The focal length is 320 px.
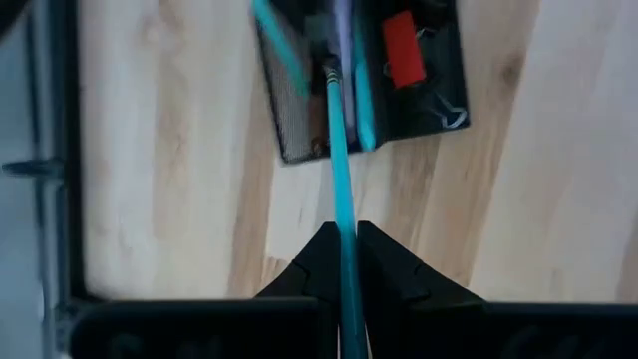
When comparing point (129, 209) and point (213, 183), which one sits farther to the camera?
point (129, 209)

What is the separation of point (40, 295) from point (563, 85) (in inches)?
22.76

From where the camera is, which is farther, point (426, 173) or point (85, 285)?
point (85, 285)

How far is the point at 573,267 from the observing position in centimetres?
22.9

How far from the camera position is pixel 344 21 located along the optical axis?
0.510ft

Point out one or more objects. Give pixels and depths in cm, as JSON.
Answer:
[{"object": "teal pen", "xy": [340, 189], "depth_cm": 11.0}, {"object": "clip", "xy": [451, 115], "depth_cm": 22.2}, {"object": "small red block", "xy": [402, 49], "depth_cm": 22.3}]

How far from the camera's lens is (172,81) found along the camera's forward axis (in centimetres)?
29.9

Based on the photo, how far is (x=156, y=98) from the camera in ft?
1.009

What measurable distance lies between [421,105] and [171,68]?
226 mm

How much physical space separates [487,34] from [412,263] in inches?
8.43

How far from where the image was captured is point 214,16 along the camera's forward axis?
10.93 inches

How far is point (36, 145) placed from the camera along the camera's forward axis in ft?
1.126

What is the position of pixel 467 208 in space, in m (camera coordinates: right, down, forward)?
(0.111, 0.020, 0.244)

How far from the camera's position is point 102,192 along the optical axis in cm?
34.5

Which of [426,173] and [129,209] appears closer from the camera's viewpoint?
[426,173]

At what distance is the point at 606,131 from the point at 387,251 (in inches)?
8.78

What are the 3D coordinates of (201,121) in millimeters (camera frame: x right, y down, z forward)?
(-110, -56, 297)

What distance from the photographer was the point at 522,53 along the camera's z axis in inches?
8.60
